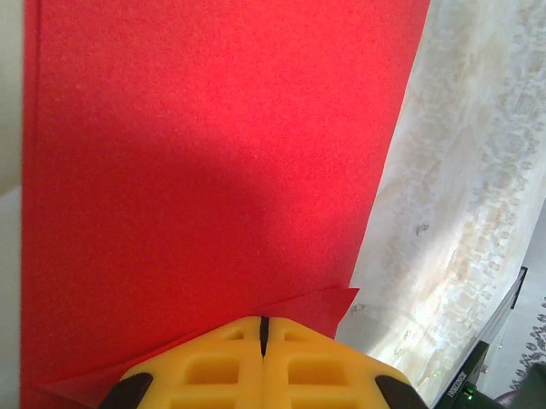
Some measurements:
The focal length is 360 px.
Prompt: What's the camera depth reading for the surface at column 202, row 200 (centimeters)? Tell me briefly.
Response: Roughly 7.1 cm.

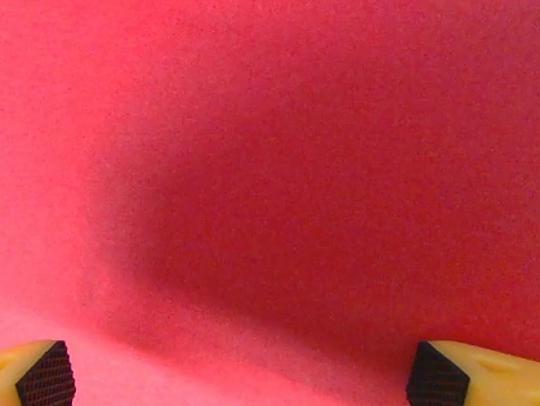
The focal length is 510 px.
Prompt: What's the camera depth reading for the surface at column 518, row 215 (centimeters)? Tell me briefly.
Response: Roughly 8.5 cm.

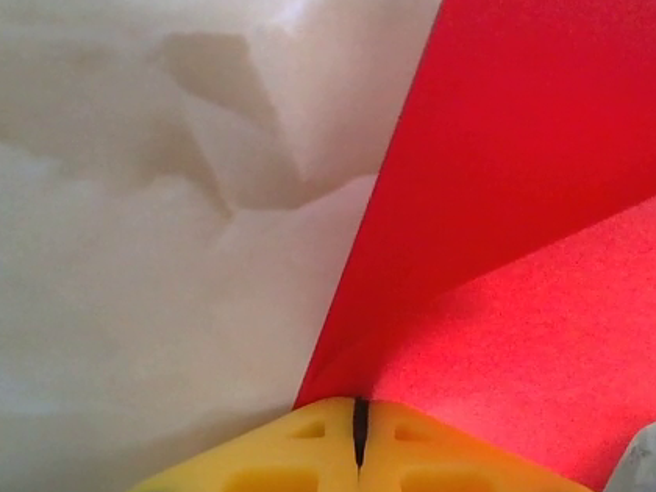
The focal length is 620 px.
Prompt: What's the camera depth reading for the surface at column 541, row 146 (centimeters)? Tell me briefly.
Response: Roughly 8.8 cm.

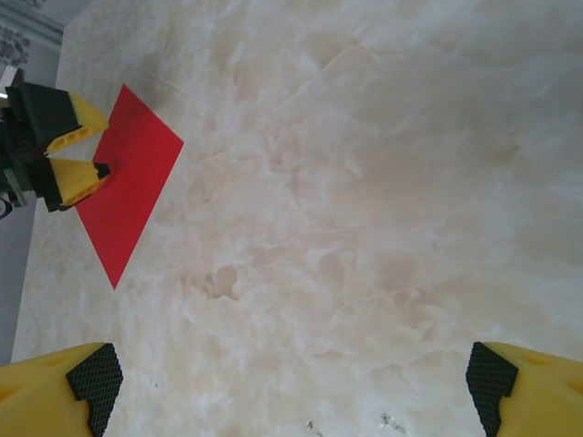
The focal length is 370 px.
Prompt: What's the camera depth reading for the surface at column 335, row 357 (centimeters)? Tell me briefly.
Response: Roughly 22.3 cm.

